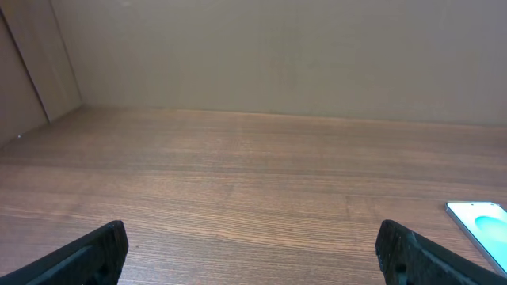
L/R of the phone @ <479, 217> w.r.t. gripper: right
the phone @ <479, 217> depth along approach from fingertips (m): 0.180
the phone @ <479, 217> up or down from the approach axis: down
